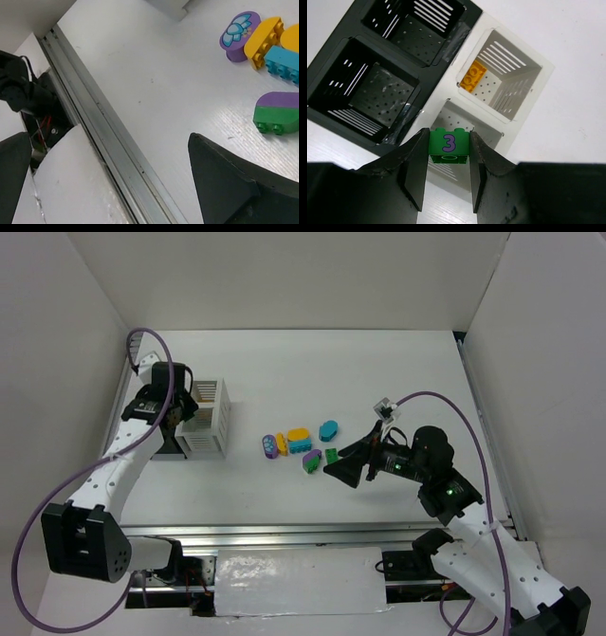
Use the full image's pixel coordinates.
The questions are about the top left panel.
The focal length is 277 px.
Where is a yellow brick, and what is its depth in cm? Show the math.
Pixel: (263, 41)
Endpoints: (250, 60), (281, 18)
Size in the image = sqrt((281 - 250)^2 + (60 - 18)^2) = 52 px
Real size: about 6.4 cm
Depth = focal length * real size / size in the image = 277 * 6.4 / 52 = 34.1 cm
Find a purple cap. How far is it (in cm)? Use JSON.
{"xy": [290, 100], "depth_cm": 29.3}
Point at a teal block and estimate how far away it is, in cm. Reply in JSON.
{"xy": [296, 68], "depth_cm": 30.2}
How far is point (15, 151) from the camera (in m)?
0.13
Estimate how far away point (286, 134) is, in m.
0.31
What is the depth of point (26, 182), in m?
0.55
